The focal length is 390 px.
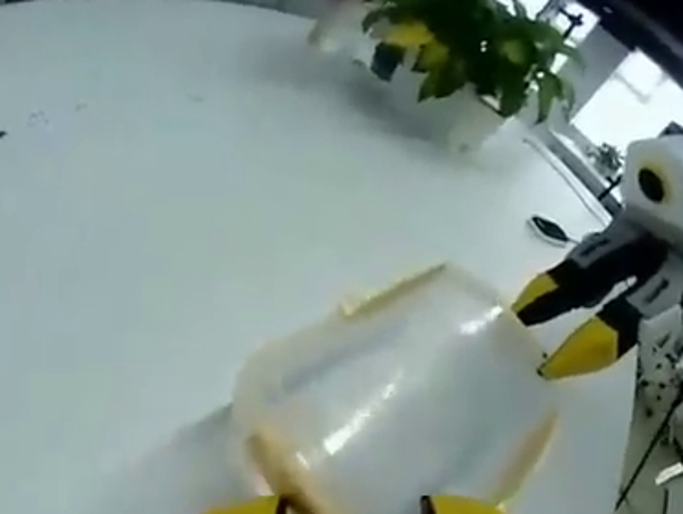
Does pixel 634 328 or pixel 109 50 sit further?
pixel 109 50

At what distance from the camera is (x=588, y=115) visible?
4.083 metres

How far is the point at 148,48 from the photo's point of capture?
43.4 centimetres

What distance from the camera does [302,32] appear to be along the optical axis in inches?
32.02

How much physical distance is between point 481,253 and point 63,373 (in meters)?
0.418

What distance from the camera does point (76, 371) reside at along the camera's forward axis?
15.5cm

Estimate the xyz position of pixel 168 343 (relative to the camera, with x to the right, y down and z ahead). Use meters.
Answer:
(-0.094, 0.044, 0.192)

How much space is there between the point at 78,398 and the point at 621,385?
0.600m

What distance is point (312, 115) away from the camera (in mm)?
476

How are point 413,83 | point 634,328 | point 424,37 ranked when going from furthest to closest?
1. point 413,83
2. point 424,37
3. point 634,328

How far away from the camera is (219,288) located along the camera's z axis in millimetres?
234

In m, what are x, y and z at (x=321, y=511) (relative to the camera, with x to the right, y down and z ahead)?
(-0.007, 0.078, 0.102)

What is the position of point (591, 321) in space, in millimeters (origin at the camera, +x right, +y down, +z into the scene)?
(143, 32, 187)

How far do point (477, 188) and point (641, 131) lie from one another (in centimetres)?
504.6

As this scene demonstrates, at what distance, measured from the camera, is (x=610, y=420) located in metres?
0.351

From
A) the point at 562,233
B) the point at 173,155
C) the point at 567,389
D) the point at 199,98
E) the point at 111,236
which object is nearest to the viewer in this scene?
the point at 111,236

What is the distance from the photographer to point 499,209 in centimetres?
57.4

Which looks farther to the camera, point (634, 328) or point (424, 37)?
point (424, 37)

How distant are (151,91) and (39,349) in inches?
12.20

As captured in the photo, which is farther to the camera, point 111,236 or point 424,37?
point 424,37

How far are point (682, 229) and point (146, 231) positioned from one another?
0.343 meters

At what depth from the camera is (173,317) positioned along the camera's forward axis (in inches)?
8.04

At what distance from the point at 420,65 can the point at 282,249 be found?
37.2cm
